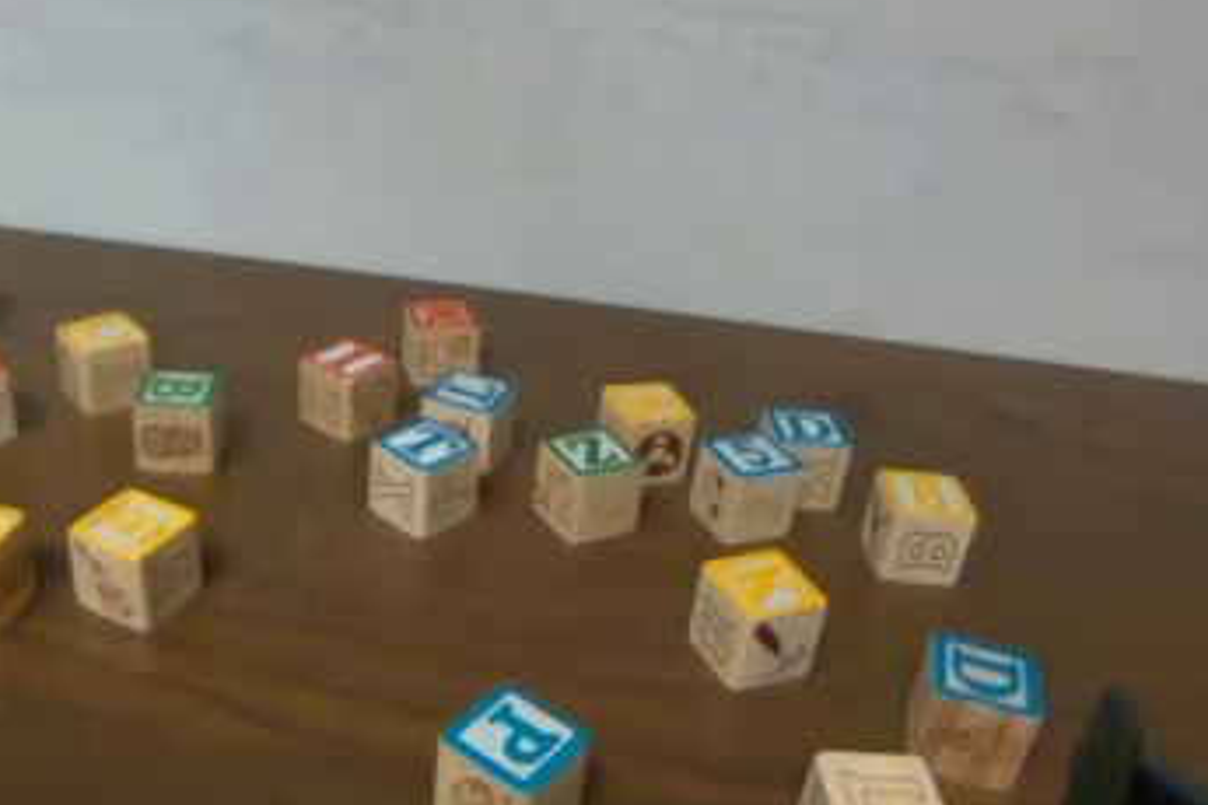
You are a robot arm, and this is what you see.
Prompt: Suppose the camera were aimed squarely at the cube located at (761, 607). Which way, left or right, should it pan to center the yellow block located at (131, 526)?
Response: Left.

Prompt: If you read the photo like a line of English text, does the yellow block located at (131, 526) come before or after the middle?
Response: Before.

